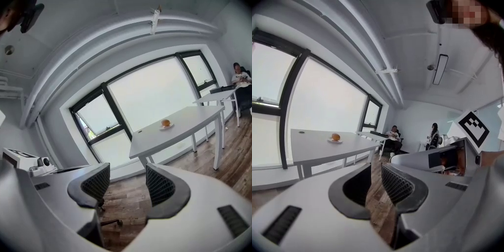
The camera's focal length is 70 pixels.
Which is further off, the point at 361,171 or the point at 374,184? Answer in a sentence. Of the point at 361,171 and the point at 374,184, the one with the larger depth is the point at 374,184.
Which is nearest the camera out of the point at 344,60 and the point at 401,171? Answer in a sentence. The point at 344,60 and the point at 401,171 differ in depth, and the closer of them is the point at 401,171.
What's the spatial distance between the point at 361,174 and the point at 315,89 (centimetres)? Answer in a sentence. The distance separating the point at 361,174 and the point at 315,89 is roughly 132.7cm.
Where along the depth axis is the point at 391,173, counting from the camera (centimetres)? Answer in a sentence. The estimated depth of the point at 391,173 from the camera is 8.0cm.
